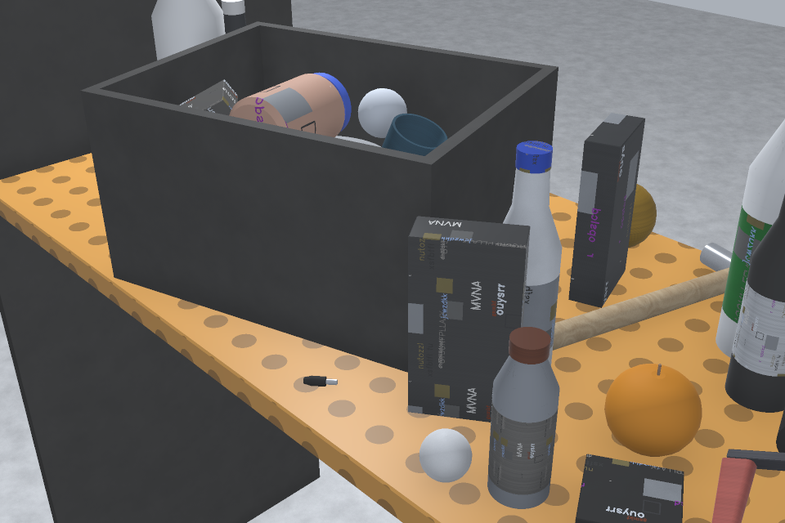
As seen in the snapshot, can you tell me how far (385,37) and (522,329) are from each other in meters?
4.541

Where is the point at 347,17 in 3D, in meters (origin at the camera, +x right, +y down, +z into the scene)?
(-0.265, -1.426, 5.410)

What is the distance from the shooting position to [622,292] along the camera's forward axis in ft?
3.313

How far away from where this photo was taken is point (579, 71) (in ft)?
14.748

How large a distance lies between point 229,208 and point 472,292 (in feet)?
0.924

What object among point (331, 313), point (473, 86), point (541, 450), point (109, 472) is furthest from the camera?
point (109, 472)

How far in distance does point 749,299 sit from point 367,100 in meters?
0.470

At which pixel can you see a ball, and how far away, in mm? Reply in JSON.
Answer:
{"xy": [380, 111], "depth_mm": 1038}

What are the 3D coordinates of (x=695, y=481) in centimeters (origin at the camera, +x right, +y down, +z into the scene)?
(24.6, 17.9, 75.2)

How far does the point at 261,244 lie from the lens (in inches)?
35.74

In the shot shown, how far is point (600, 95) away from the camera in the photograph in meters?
4.193

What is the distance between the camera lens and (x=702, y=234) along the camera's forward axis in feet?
9.853

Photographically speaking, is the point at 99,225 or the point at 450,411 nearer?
the point at 450,411

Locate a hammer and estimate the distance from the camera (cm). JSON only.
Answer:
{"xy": [648, 301], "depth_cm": 94.8}

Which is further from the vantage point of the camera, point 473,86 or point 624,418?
point 473,86

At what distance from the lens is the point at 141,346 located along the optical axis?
155.8 centimetres

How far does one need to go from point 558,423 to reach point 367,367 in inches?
7.52

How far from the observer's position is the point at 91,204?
3.982 feet

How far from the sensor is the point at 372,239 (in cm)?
83.5
